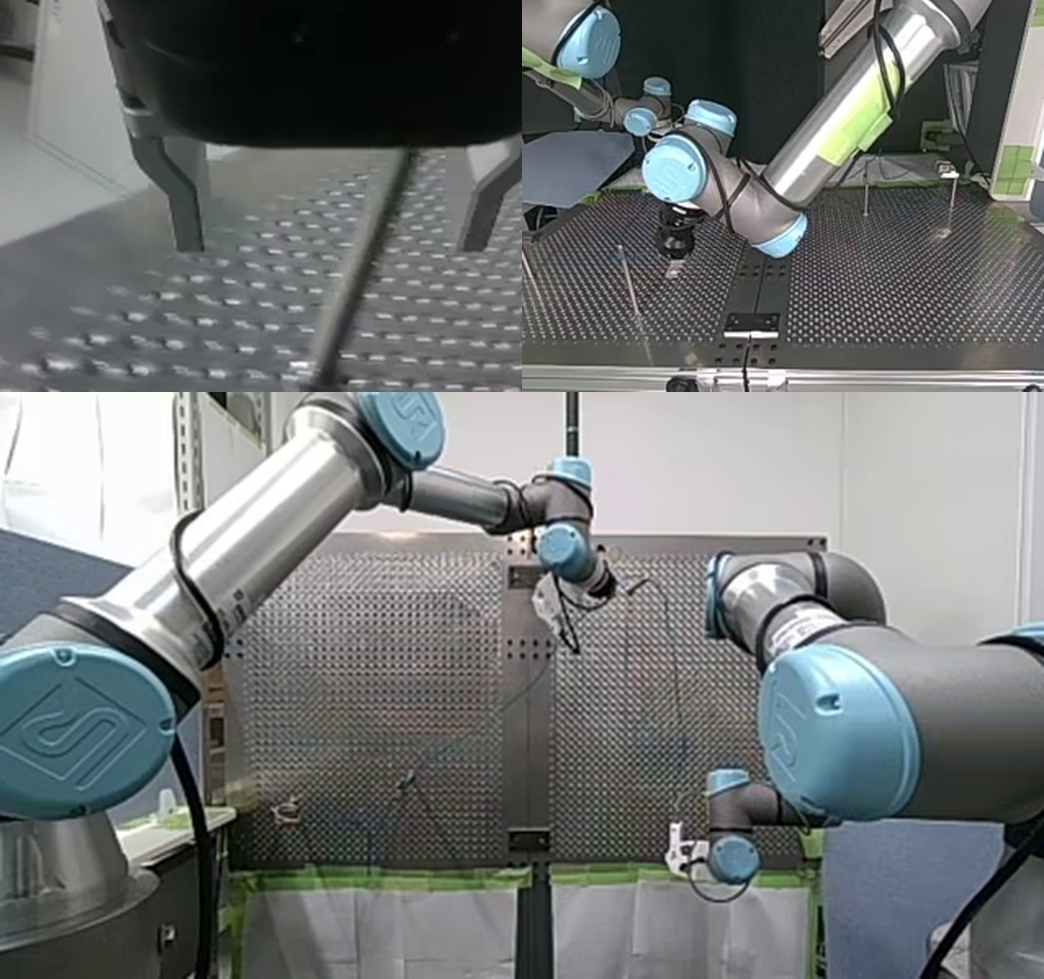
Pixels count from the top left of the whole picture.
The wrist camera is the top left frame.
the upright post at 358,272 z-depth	241 millimeters
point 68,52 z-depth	1598 millimeters
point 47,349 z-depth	248 millimeters
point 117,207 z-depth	340 millimeters
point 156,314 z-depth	280 millimeters
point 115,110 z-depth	1574 millimeters
